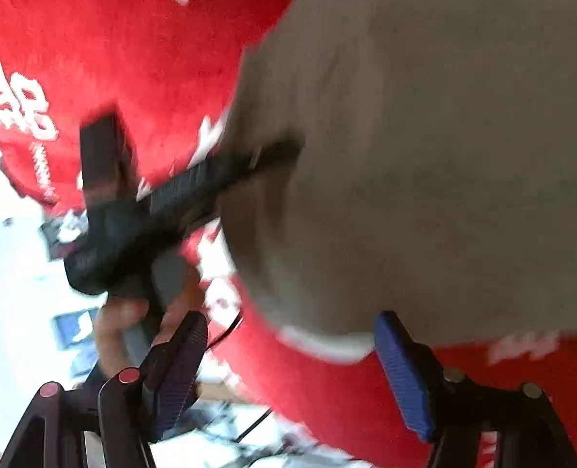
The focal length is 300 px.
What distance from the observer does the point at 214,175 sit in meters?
0.156

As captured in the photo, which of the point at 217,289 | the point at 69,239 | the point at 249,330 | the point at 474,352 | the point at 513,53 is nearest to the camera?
the point at 513,53

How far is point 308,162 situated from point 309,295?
3.88 inches

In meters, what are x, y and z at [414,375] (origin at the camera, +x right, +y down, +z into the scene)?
(0.039, 0.043, 0.078)

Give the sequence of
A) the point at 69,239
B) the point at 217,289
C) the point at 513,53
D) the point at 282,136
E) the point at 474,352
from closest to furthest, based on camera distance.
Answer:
the point at 513,53 → the point at 474,352 → the point at 282,136 → the point at 217,289 → the point at 69,239

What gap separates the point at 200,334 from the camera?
0.106 m

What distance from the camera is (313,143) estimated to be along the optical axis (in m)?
0.213

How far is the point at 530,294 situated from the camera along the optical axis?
0.346 feet

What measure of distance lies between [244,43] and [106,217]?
0.846 ft

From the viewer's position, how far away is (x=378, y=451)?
0.666 ft

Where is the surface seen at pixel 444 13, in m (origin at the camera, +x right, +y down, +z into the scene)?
(0.093, -0.133, 0.123)

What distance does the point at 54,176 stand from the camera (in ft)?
2.296

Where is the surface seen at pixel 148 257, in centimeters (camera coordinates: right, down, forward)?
(-8.8, 1.4, 17.2)

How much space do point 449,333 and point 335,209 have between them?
0.356 ft

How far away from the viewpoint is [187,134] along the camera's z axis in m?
0.498

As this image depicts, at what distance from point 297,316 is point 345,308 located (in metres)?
0.050

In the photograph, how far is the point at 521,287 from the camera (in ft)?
0.360

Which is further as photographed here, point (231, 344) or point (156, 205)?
point (231, 344)

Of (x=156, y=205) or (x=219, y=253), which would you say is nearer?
(x=156, y=205)

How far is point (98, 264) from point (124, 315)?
3.7cm

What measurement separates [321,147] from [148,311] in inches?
6.42

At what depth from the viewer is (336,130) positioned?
19.7 cm

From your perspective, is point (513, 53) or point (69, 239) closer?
point (513, 53)
